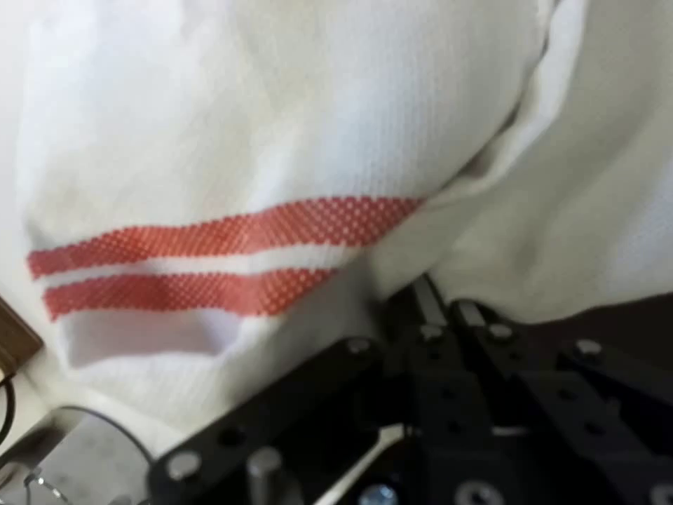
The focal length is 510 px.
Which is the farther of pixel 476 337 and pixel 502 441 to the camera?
pixel 476 337

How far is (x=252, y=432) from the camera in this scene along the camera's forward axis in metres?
0.09

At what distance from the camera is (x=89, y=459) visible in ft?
0.95

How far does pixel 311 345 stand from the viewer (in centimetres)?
13.7

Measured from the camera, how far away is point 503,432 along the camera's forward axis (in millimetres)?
98

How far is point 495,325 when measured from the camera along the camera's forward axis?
13.2 cm

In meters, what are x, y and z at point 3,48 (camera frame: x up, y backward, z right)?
(0.087, -0.219, -0.141)

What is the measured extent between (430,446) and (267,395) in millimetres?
36

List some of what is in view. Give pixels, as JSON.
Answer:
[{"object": "towel", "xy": [282, 126]}]

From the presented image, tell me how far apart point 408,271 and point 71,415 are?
10.52 inches

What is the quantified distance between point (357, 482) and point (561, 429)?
36 mm

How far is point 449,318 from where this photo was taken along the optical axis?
0.501ft

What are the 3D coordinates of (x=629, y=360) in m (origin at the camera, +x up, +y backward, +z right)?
(-0.025, -0.117, 0.066)

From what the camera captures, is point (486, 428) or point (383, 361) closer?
point (486, 428)

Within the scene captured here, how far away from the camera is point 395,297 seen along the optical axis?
15.7 cm

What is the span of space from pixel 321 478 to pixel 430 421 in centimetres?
3.5

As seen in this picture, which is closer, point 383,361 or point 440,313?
point 383,361

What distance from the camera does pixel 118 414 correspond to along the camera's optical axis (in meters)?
0.31
